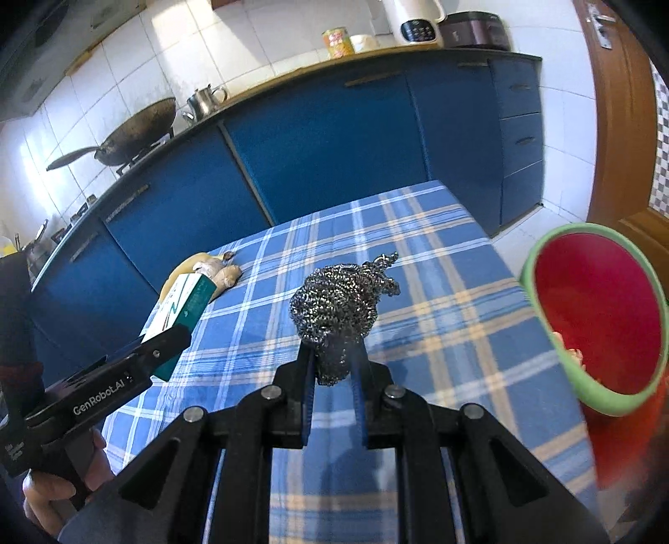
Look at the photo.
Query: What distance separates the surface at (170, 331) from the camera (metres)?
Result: 0.152 m
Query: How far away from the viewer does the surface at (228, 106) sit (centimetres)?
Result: 41.7 cm
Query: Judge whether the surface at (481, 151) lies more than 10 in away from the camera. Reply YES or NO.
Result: YES
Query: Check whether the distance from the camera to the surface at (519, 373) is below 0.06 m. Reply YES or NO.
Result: NO
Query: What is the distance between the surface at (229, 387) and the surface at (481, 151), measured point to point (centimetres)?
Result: 94.2 cm
